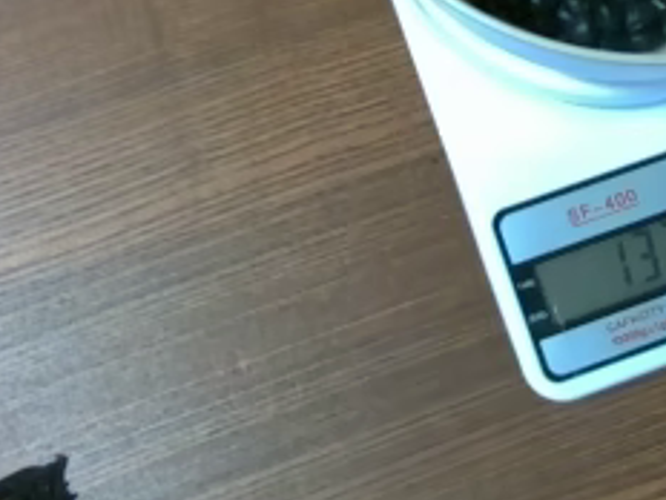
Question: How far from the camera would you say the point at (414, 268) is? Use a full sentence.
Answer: From where the picture was taken, the point at (414, 268) is about 30.8 cm away.

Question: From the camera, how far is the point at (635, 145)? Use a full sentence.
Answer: The estimated depth of the point at (635, 145) from the camera is 27.6 cm.

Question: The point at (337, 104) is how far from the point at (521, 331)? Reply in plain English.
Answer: Straight-line distance, the point at (521, 331) to the point at (337, 104): 10.0 cm.

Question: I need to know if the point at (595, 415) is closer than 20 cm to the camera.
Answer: no

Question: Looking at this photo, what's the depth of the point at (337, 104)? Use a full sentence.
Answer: The camera is separated from the point at (337, 104) by 32.0 cm.

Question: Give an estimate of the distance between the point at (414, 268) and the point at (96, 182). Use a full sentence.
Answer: A straight line from the point at (414, 268) to the point at (96, 182) would be 11.0 cm long.

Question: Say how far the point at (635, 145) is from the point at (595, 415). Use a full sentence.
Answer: A straight line from the point at (635, 145) to the point at (595, 415) would be 8.7 cm long.

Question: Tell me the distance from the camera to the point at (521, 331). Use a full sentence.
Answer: The z-distance from the camera to the point at (521, 331) is 28.2 cm.

